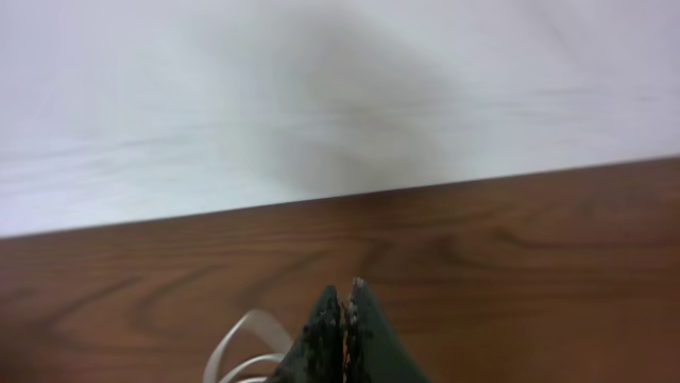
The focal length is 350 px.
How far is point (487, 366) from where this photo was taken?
0.34 m

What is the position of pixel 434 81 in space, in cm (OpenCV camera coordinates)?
(7.6, -8.5, 26.9)

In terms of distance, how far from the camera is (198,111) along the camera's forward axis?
263 millimetres

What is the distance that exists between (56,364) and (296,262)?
24.9 centimetres

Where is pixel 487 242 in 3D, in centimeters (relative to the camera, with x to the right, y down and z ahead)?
(17.4, 6.0, 39.7)

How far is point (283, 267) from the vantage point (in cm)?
37.9

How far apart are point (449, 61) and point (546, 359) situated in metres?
0.30

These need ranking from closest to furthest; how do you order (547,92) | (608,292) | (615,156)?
(547,92) → (608,292) → (615,156)

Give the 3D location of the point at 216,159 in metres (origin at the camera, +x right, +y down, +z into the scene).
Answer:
(-0.112, -0.029, 0.320)

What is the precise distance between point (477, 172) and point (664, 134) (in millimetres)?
215

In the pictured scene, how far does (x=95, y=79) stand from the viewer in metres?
0.22

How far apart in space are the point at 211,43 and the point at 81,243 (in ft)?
1.03

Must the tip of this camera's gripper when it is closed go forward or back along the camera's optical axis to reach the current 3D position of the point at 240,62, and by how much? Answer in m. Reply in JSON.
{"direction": "forward", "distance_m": 0.134}

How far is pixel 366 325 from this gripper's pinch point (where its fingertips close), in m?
0.03

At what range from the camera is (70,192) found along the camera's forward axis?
0.33m

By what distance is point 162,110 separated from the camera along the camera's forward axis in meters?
0.26

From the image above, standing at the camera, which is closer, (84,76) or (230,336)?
(84,76)

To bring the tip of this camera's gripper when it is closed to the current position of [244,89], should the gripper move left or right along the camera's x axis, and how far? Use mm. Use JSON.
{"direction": "left", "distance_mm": 67}

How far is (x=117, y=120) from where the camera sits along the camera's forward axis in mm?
259

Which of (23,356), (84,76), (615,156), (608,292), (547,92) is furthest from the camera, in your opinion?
(615,156)

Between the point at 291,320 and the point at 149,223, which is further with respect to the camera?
the point at 149,223

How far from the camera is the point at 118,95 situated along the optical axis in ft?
0.78

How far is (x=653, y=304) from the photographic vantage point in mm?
367

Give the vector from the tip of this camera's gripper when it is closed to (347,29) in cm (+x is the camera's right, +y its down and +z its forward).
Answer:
(0.7, -13.7, 12.4)

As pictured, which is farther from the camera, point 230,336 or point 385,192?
point 385,192

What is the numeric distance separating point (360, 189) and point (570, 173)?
27.4cm

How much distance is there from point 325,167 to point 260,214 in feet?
0.35
